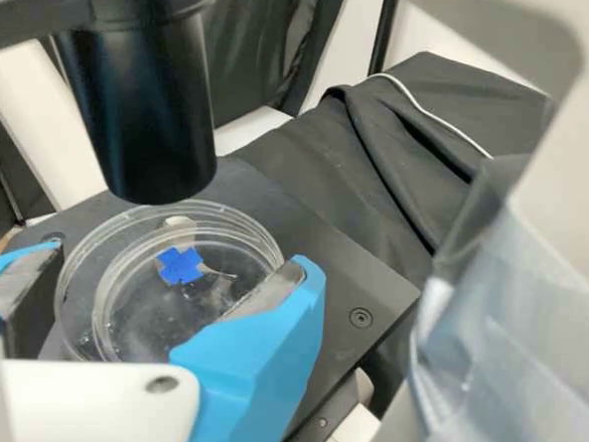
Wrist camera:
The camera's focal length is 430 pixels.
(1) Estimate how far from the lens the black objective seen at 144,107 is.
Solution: ~14.7 cm
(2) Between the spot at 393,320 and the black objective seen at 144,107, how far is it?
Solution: ~16.1 cm
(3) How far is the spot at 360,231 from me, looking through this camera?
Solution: ~52.2 cm
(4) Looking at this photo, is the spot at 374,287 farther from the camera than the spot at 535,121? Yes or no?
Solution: no
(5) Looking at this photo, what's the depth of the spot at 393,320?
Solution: ~23.0 cm
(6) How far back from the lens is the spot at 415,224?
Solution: ~53.2 cm
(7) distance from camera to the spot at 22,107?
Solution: ~27.8 cm
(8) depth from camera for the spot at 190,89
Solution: ~15.3 cm
